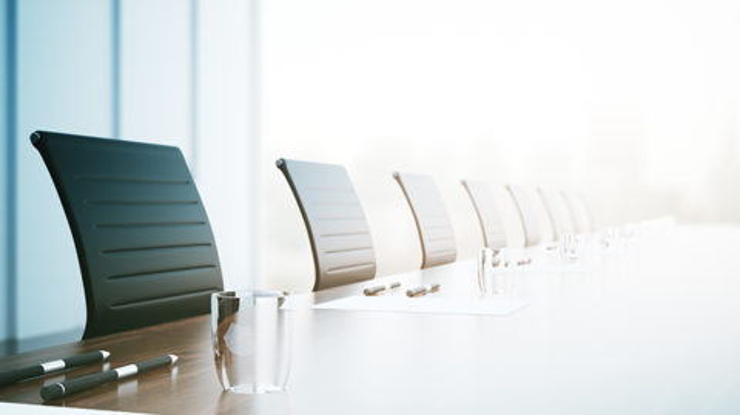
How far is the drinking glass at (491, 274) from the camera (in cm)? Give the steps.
Edges: (490, 248), (489, 295)
True span: about 10.9 cm
Span in the image = sqrt((490 - 489)^2 + (295 - 248)^2) = 47 px
Focal length: about 730 px
Distance from the camera = focal length * true span / span in the image = 730 * 10.9 / 47 = 169.3 cm
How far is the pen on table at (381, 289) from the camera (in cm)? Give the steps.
Edges: (362, 292), (401, 285)
True span: about 9.4 cm
Span in the image = sqrt((401 - 362)^2 + (292 - 285)^2) = 40 px
Distance from the camera = focal length * true span / span in the image = 730 * 9.4 / 40 = 171.6 cm
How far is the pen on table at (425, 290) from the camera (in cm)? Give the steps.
Edges: (405, 293), (440, 286)
True span: about 8.6 cm
Span in the image = sqrt((440 - 405)^2 + (293 - 286)^2) = 36 px
Distance from the camera = focal length * true span / span in the image = 730 * 8.6 / 36 = 174.4 cm
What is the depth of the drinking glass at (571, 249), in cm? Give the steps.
Edges: (571, 233), (571, 261)
True span: about 10.4 cm
Span in the image = 261 - 233 = 28 px
Distance from the camera = focal length * true span / span in the image = 730 * 10.4 / 28 = 271.1 cm
